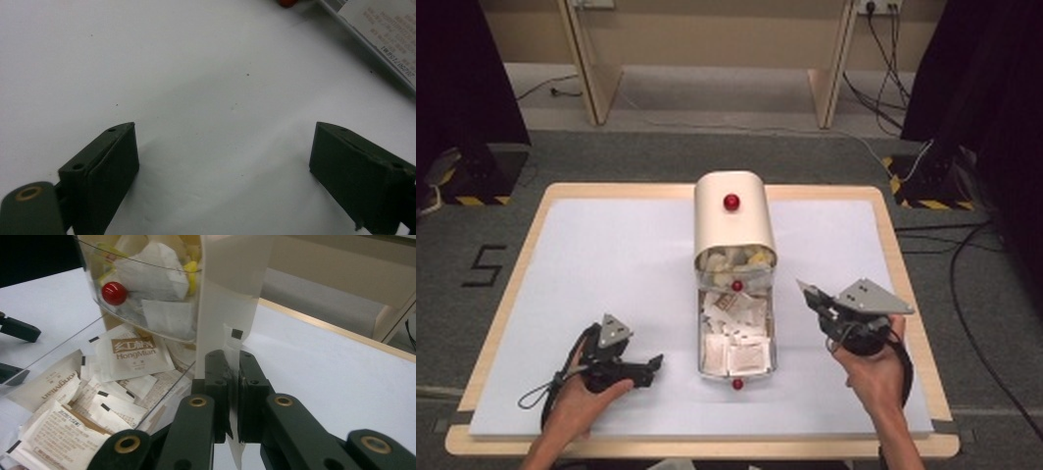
Query: Depth check: is the point at (344, 305) in front of the point at (384, 389) from the camera's point of view? Return a boolean.
Result: False
Query: Please give distance of the point at (384, 389) from the point at (329, 366). No need to be exact.
Result: Approximately 7 cm.
Query: I want to know how far the point at (329, 366) is from the camera. No need to be exact.
Result: The point at (329, 366) sits about 32 cm away.
Query: Depth of the point at (78, 396) from the viewer? No need to be exact.
Result: Close to 18 cm.
Query: Give me the depth of the point at (141, 276). No need to be exact.
Result: Looks like 15 cm.
